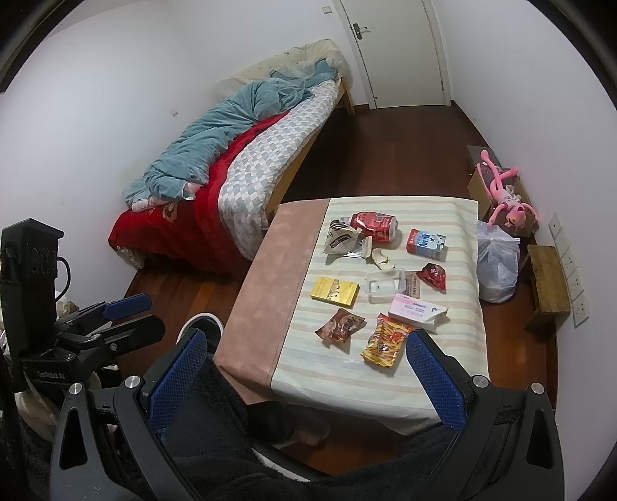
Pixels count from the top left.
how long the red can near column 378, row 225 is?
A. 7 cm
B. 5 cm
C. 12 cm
C
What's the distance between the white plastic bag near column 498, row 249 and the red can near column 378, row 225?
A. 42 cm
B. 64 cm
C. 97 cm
B
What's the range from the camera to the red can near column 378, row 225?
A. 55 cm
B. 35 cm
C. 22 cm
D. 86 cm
A
